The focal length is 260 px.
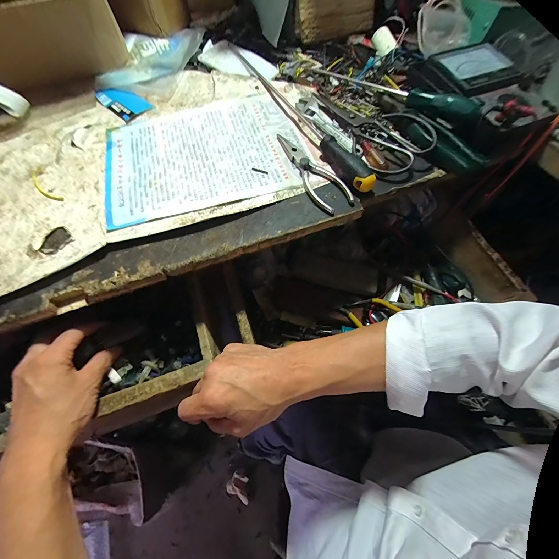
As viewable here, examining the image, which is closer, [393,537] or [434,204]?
[393,537]

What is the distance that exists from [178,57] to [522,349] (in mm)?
634

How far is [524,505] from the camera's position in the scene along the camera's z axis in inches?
9.35

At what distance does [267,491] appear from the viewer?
835 millimetres

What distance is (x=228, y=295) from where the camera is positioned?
16.51 inches

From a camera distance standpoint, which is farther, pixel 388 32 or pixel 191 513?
pixel 191 513

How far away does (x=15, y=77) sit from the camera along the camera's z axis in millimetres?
396

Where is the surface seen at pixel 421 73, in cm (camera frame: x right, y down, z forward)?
(21.9, -31.8, 39.4)

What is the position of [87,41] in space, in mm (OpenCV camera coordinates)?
(-300, -373, 400)

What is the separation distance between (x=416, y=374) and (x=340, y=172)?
0.252 m

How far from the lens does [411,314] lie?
0.284 metres

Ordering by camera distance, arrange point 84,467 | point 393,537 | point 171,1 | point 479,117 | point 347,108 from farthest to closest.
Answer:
point 84,467 > point 171,1 > point 347,108 > point 479,117 > point 393,537

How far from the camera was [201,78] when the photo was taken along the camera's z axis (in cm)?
42.6

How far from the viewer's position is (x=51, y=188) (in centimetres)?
33.5

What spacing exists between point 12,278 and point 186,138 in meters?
0.271

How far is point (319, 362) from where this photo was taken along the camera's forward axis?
274 millimetres

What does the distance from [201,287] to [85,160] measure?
238mm

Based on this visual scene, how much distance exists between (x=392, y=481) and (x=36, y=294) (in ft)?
1.722

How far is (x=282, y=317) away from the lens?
0.430 m

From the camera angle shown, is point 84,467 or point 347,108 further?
point 84,467

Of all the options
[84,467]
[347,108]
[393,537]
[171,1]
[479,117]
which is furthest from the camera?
[84,467]

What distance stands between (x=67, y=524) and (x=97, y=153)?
1.390 ft

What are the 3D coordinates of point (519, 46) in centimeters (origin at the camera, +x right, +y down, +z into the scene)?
(38.0, -36.9, 40.5)
